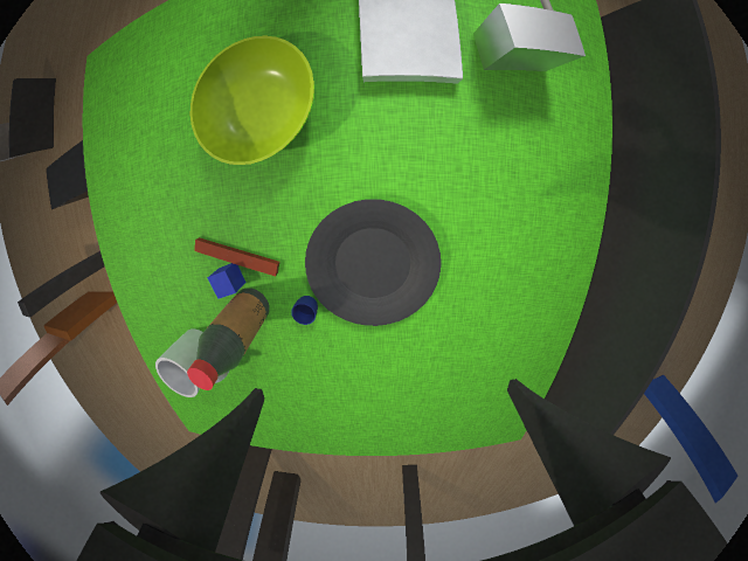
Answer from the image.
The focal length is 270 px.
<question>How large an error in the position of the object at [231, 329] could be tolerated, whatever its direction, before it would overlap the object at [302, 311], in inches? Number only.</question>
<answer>1.5</answer>
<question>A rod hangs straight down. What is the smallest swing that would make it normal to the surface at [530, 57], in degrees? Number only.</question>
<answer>90</answer>
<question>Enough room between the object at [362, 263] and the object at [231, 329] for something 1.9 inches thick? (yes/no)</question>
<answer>yes</answer>
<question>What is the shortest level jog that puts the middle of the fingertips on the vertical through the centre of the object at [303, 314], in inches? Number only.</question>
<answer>5.2</answer>
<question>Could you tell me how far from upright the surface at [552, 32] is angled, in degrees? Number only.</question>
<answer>90</answer>
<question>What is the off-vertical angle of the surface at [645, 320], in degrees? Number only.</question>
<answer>0</answer>
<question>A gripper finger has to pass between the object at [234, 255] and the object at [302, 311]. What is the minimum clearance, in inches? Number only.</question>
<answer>1.6</answer>
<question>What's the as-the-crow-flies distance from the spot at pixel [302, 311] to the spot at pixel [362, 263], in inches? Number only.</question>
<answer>4.1</answer>
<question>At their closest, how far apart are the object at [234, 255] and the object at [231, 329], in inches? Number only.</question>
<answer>1.3</answer>
